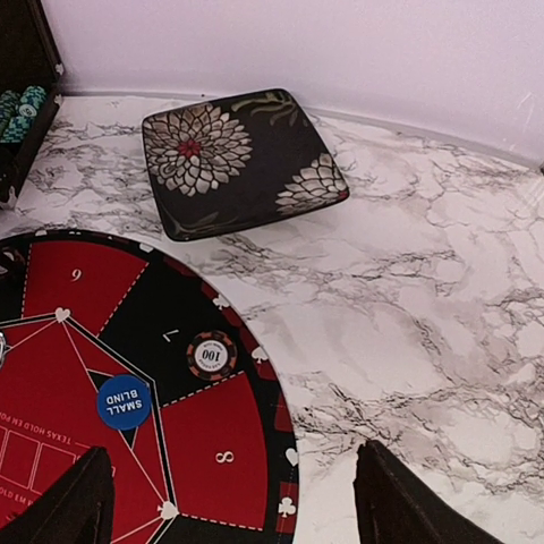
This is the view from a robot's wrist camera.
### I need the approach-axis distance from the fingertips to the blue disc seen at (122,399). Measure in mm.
Roughly 170 millimetres.

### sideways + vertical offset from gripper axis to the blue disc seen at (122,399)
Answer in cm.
9.1 centimetres to the left; 14.7 centimetres down.

